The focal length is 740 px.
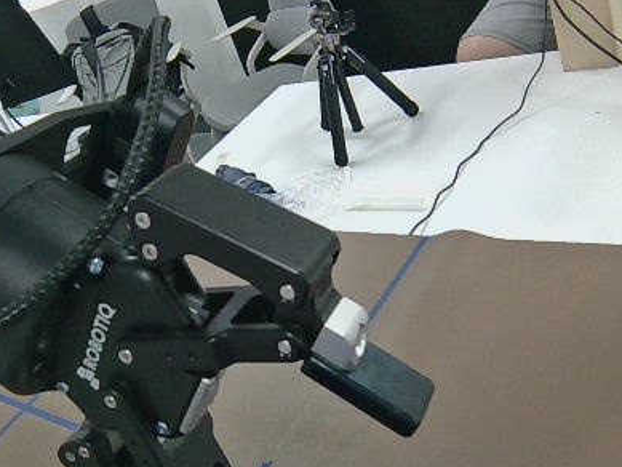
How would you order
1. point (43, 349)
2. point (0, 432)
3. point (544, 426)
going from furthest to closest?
1. point (0, 432)
2. point (544, 426)
3. point (43, 349)

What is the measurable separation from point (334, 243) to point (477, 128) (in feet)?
3.638

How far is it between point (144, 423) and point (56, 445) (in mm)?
619

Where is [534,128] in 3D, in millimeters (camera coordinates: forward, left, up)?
(1258, -363, 169)

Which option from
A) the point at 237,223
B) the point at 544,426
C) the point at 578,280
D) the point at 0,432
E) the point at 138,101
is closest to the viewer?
the point at 237,223

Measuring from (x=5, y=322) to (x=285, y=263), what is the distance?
10.5 centimetres

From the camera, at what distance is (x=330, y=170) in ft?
4.590

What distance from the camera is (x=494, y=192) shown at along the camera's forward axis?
1150 mm

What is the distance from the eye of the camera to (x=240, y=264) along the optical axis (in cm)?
25.7

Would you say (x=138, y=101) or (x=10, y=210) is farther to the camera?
(x=138, y=101)

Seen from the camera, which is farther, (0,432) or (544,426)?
(0,432)

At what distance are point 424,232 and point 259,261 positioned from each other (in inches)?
35.18

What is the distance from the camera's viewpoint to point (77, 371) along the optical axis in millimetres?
298

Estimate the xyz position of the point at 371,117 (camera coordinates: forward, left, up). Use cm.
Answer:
(152.2, -12.0, 23.2)

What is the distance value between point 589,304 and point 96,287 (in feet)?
1.907

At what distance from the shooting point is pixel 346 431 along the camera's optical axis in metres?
0.713

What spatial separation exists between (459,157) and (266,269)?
1058 mm

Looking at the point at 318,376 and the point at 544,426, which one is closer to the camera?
the point at 318,376

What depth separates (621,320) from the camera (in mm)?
708

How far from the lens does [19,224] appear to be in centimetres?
26.5

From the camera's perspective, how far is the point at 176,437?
30.6cm

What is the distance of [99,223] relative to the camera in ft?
0.874

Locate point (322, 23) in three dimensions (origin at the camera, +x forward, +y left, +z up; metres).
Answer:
(1.324, -0.018, 0.367)
